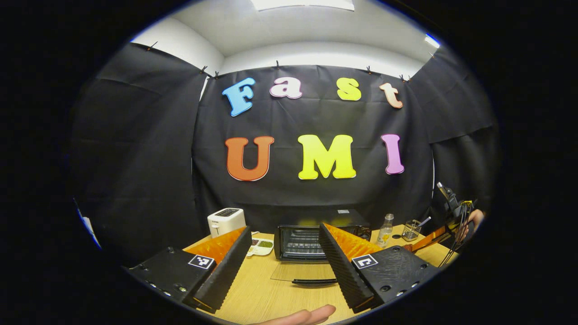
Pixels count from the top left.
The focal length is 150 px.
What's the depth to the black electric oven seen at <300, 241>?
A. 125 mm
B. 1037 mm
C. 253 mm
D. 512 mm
D.
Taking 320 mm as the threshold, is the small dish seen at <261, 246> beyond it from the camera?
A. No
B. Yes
B.
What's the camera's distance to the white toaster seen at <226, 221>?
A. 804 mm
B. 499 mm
B.
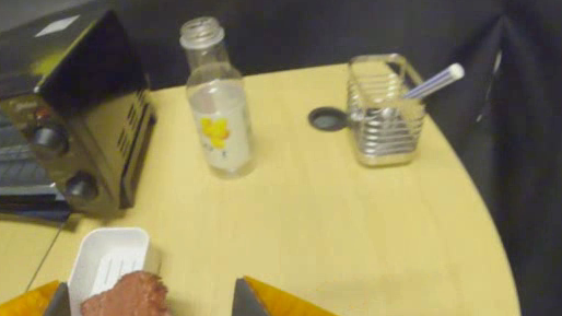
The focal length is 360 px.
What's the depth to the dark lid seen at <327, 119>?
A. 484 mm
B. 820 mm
A.
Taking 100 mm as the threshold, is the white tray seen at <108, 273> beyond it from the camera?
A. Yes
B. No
A.
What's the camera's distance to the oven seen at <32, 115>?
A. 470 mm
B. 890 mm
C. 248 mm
C.
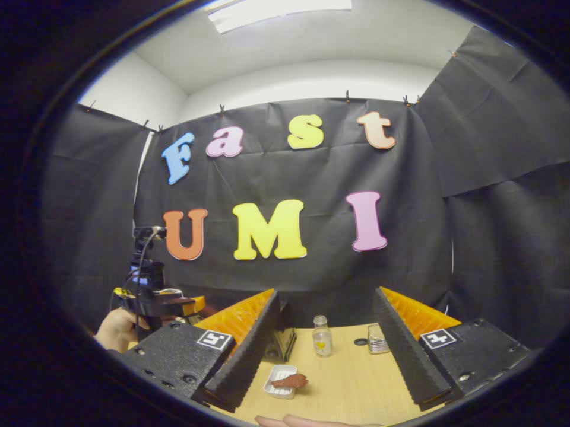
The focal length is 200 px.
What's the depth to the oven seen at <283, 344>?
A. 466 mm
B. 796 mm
A.
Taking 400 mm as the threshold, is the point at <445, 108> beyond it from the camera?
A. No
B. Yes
B.
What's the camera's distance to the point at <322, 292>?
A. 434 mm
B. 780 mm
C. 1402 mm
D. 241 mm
B.
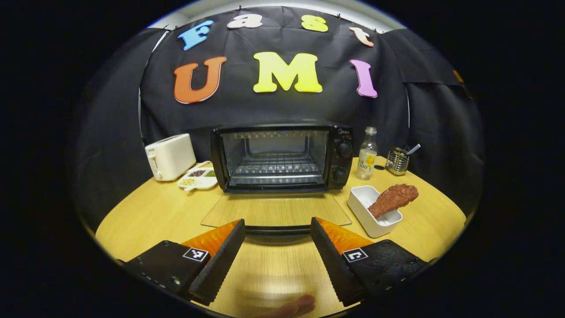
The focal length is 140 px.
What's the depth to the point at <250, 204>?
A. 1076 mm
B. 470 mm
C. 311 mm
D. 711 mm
C.
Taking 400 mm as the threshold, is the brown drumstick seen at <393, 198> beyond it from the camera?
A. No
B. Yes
A.
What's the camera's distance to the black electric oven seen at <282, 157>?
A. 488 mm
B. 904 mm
A.
